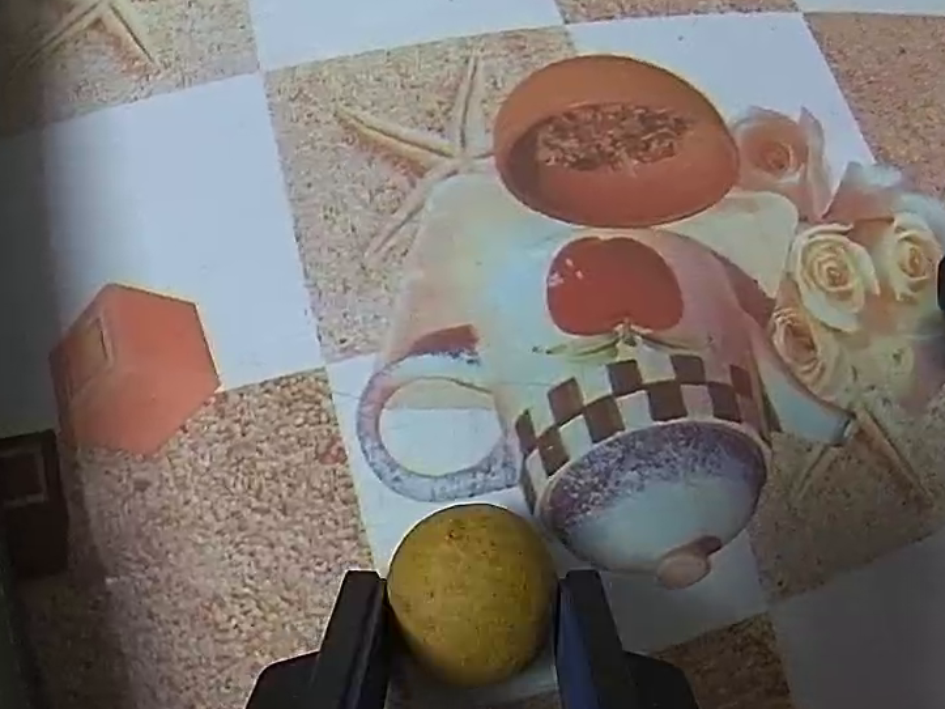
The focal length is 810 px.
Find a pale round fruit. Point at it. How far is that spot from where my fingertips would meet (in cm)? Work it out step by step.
Where the fingertips would meet: at (471, 597), depth ≈ 13.1 cm
Pale round fruit: at (468, 582), depth ≈ 10.6 cm
Forward = object depth − fingertip depth = 10.6 − 13.1 = -2.5 cm
Right of the fingertips ≈ 0.0 cm
Down from the fingertips ≈ -0.9 cm
Total distance = √(forward² + right² + down²) = √((-2.5)² + 0.0² + (-0.9)²) = 2.7 cm
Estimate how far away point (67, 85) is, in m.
0.145
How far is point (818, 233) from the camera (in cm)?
16.0
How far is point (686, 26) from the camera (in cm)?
16.9
